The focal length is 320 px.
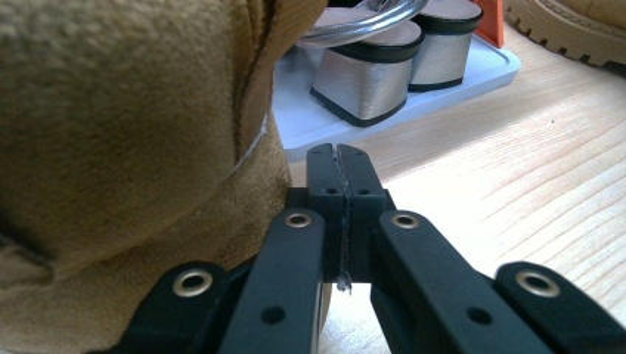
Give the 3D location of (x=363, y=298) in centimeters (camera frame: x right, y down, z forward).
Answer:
(2.4, 5.7, 14.9)

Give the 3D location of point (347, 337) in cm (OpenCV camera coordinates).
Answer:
(1.6, 7.0, 13.8)

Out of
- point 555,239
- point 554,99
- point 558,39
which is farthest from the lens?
point 558,39

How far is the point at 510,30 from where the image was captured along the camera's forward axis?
32.8 cm

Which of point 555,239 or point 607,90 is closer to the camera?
point 555,239

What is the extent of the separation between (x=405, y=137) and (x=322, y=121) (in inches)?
2.29

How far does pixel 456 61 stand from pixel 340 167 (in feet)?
0.55

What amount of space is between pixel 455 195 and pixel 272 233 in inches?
5.94

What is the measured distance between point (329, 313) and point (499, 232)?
0.347ft

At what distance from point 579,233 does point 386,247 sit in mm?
173

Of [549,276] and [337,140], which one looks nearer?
[549,276]

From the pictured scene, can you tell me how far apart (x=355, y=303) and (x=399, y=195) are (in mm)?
69

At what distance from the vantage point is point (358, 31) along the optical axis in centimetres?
14.6

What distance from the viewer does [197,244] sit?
9.3cm

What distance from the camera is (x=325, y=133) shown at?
20.1 cm

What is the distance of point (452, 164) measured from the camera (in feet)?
0.67

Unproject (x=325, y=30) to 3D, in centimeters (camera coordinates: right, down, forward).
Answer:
(0.7, -7.0, 15.2)

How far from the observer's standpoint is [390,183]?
192 millimetres

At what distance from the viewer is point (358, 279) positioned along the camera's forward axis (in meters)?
0.09

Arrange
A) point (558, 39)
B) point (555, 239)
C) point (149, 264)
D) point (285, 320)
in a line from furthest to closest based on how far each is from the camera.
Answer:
1. point (558, 39)
2. point (555, 239)
3. point (149, 264)
4. point (285, 320)

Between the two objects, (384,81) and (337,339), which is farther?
(384,81)

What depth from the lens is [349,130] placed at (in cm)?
20.5

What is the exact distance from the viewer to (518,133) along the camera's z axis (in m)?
0.23
